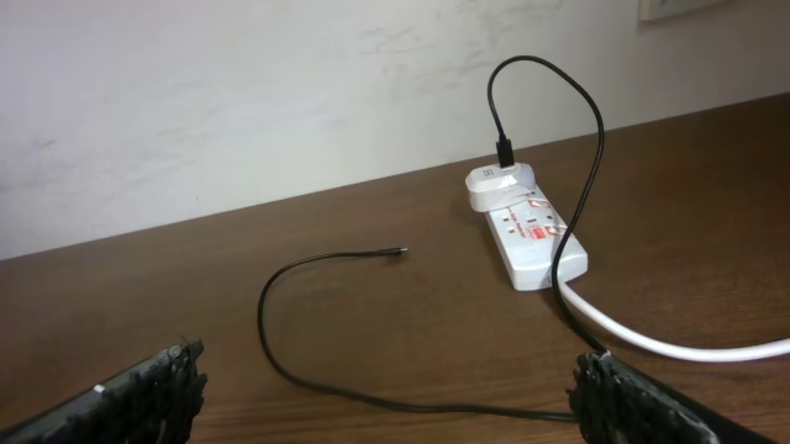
On which side, left or right, of the fingers is the white adapter located at (527, 226)?
a: right
b: left
=> a
Along the approach axis only, how far from the fingertips to the white adapter located at (527, 226)?
a: 39.8 cm
b: 18.6 cm
c: 27.2 cm
=> c
